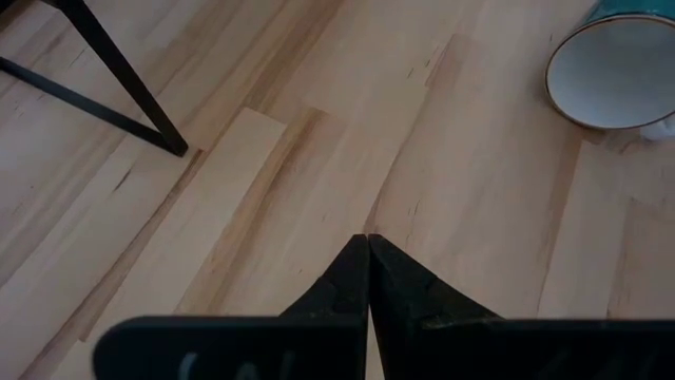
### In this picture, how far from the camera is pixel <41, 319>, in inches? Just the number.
9.1

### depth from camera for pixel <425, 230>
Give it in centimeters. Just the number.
26.5

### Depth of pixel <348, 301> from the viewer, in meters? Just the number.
0.065

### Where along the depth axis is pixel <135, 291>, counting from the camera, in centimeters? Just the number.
23.9

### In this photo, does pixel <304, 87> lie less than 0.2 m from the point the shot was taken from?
no

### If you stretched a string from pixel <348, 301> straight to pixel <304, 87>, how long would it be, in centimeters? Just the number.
26.6

